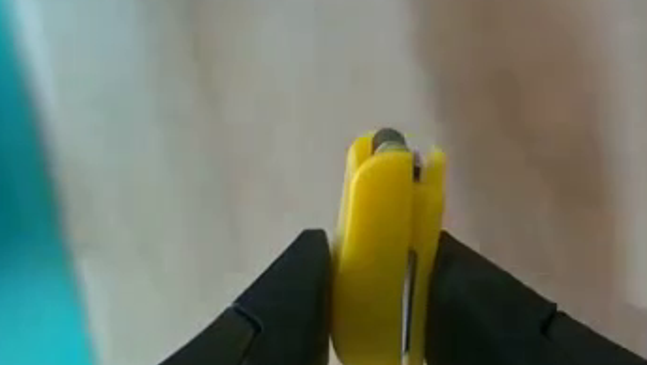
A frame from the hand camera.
Input: So how far away from us is the yellow staple remover at (378, 283) in this picture?
Output: 9.2 centimeters from the camera.
Input: Need to know the nearer one: the spot at (228, 125) or the spot at (362, 230).
Output: I'd say the spot at (362, 230).
Input: Which is nearer to the camera, would you say: the spot at (407, 305) or the spot at (283, 318)?
Output: That's the spot at (283, 318).
Input: What's the camera depth reading for the spot at (642, 206)?
Output: 14.2 centimeters or so.
Input: In the actual world, the spot at (407, 305) is how far from the yellow staple remover at (378, 283)?
Output: Looks like 0.6 centimeters.
